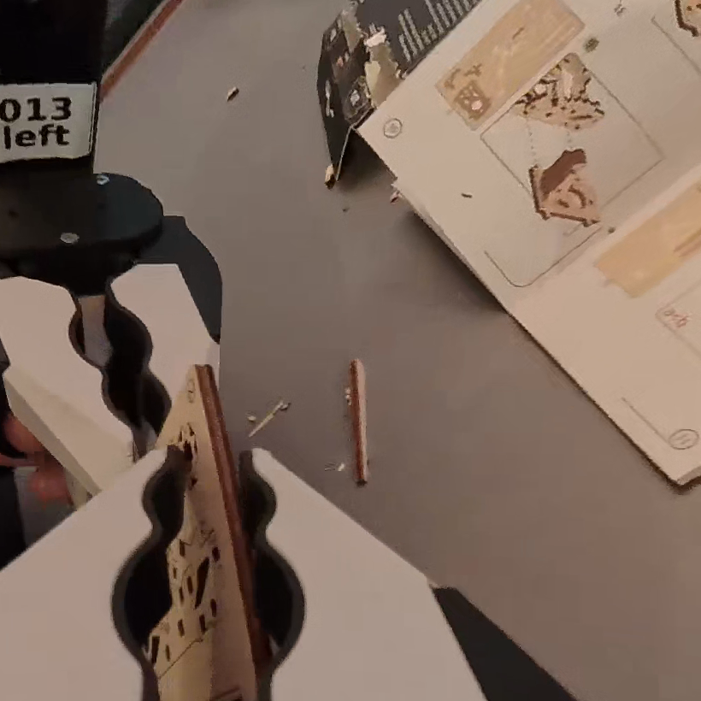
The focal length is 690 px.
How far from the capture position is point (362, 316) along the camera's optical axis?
0.305m

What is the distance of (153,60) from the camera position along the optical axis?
2.076ft

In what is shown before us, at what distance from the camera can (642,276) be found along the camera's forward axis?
9.48 inches

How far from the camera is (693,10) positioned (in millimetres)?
261

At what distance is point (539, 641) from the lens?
0.615ft

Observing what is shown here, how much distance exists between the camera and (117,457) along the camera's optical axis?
0.163 metres

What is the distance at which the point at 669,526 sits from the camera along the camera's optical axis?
193 mm

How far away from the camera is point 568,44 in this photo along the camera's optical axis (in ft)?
0.879

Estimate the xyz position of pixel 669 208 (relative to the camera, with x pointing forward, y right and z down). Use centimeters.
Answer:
(25.0, 9.1, -3.6)

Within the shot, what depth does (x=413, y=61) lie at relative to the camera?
340 millimetres
